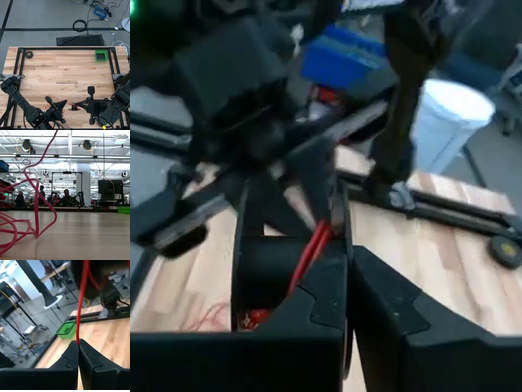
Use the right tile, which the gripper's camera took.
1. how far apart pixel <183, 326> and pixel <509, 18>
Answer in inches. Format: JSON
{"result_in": 118}
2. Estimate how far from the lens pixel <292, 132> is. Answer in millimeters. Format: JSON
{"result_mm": 208}
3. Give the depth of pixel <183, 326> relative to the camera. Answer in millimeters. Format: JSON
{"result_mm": 441}
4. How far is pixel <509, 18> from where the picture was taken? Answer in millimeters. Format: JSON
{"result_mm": 2584}
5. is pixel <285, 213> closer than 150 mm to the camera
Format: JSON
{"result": false}
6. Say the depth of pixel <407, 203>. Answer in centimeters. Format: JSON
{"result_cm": 74}
